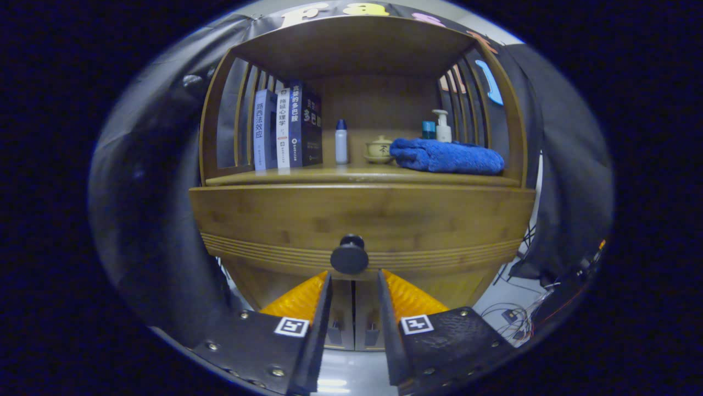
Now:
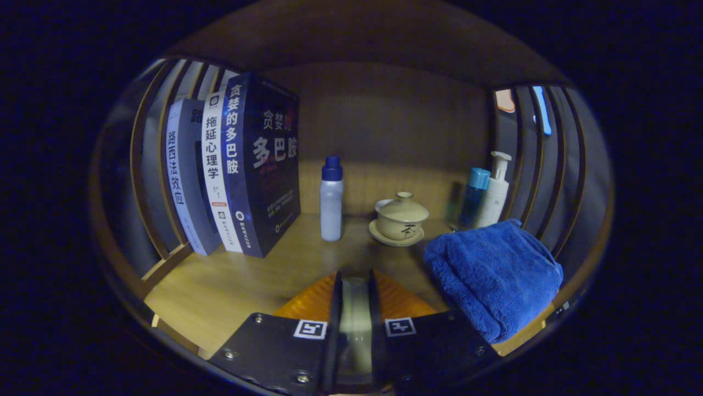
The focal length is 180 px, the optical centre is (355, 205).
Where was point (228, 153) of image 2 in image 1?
[293, 113]
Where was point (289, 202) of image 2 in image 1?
[317, 149]
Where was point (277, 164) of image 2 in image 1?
[312, 125]
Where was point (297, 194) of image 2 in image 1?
[321, 148]
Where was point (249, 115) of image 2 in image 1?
[303, 98]
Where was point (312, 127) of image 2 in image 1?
[330, 112]
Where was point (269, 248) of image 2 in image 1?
[305, 165]
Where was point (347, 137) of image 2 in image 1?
[350, 116]
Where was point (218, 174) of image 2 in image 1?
[285, 123]
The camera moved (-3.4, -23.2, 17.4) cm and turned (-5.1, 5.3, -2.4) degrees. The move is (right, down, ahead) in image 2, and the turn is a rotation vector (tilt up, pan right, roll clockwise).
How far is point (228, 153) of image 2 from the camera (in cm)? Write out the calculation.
Same point in image 1: (293, 113)
Lens distortion: too large to triangulate
Depth by eye ≈ 15.5 cm
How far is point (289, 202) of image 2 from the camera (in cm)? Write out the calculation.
Same point in image 1: (317, 149)
Lens distortion: too large to triangulate
Depth by eye ≈ 30.0 cm
